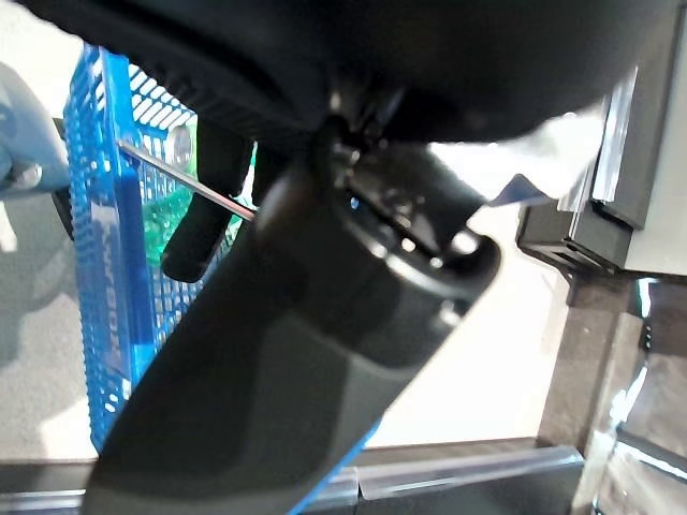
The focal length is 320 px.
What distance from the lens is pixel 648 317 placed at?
1.10 m

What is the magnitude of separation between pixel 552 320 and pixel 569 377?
20.1 centimetres

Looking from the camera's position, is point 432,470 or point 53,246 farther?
point 432,470

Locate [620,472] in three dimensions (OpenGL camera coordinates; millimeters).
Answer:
(922, -663, -1062)

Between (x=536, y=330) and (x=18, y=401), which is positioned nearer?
(x=18, y=401)

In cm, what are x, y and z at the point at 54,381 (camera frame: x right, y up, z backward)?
(-42.5, -15.6, -46.9)

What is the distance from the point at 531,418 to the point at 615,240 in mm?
640

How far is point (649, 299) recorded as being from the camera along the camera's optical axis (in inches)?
42.76

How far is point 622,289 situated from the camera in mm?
1027

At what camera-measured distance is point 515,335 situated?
3.324 ft

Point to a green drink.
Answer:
(165,208)

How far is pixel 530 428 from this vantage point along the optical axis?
112.1 cm

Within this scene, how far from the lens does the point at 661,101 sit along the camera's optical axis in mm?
899

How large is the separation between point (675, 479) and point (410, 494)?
3.194ft

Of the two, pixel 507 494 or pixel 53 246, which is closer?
pixel 53 246

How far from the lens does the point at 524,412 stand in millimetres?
1089

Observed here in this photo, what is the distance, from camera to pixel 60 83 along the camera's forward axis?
43.8cm

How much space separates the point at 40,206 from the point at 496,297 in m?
1.01
